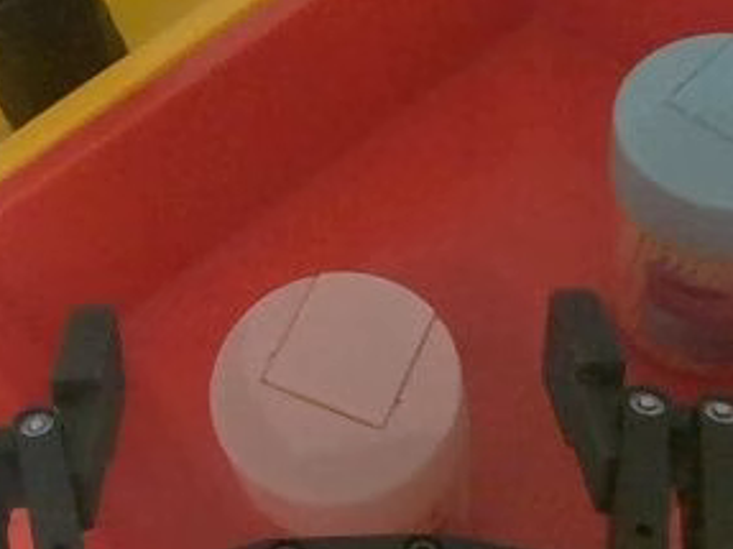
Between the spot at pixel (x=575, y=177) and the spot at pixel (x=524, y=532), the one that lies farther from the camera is the spot at pixel (x=575, y=177).
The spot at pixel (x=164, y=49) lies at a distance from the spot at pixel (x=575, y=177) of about 13.0 centimetres.
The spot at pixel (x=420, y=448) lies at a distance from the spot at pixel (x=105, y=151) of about 12.8 centimetres.
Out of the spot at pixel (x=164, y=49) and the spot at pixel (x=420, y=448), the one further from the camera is the spot at pixel (x=164, y=49).
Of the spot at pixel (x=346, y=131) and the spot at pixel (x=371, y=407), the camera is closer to the spot at pixel (x=371, y=407).
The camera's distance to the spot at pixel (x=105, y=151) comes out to 26.4 centimetres.
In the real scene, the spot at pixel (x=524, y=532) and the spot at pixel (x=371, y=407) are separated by 8.9 centimetres, point to point.
